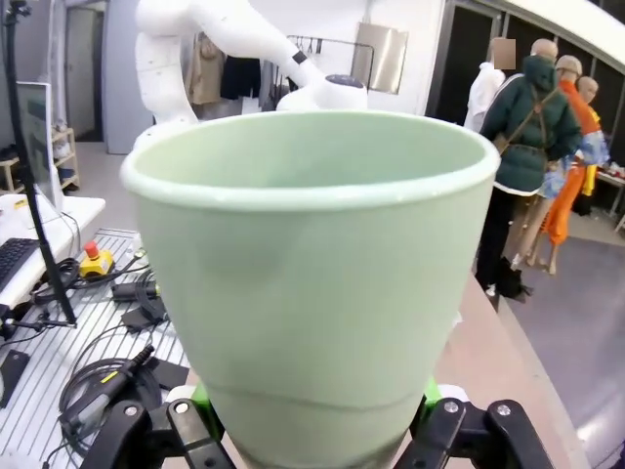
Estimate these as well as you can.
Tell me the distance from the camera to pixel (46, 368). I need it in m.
Roughly 0.57 m
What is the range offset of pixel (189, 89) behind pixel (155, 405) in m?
Roughly 2.92 m
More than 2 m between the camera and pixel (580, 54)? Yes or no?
Yes
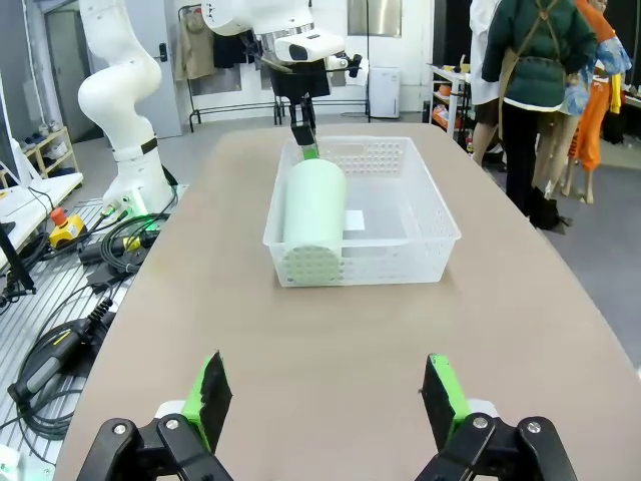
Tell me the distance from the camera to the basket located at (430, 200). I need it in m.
Roughly 0.47 m
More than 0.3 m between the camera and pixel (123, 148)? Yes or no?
Yes
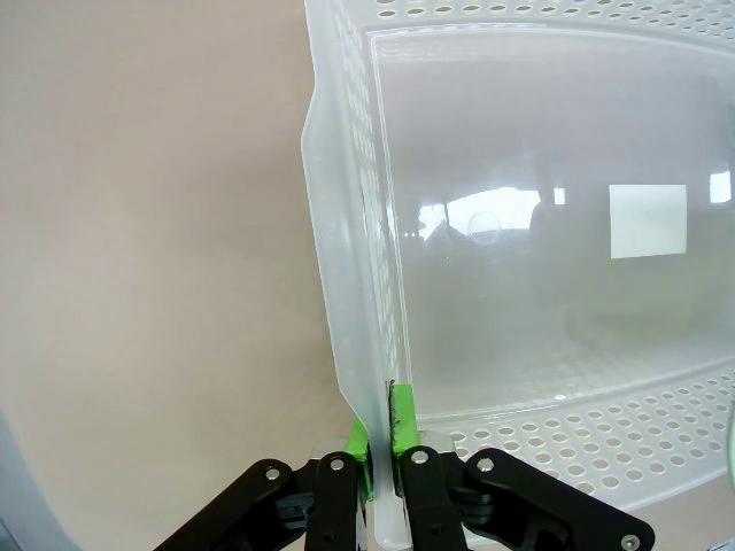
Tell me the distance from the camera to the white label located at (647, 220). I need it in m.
Roughly 0.18 m
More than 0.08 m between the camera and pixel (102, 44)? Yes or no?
Yes
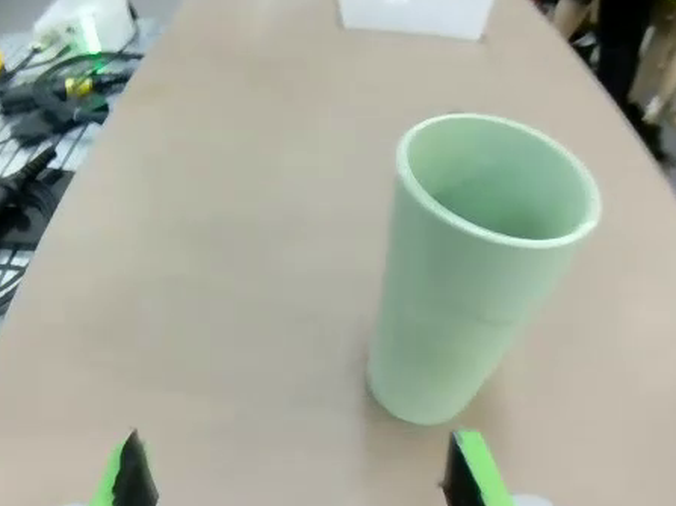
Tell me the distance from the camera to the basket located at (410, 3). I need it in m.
Roughly 0.67 m
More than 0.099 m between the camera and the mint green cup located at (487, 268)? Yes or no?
Yes
